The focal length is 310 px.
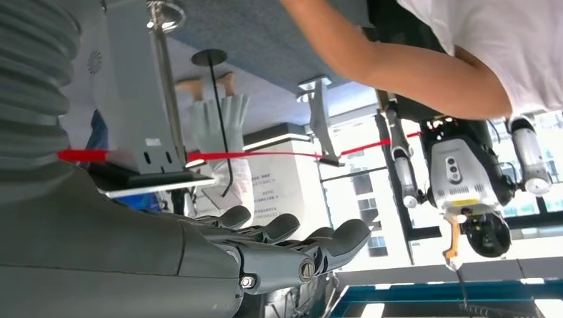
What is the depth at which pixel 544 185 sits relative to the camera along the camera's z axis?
4.456 ft

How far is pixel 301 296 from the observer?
9.559ft

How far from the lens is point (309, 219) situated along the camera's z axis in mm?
5476

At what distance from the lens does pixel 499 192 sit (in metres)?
1.472

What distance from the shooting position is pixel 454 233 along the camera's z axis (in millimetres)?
1557

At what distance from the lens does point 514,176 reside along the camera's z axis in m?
1.496

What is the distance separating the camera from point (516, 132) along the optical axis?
1451mm
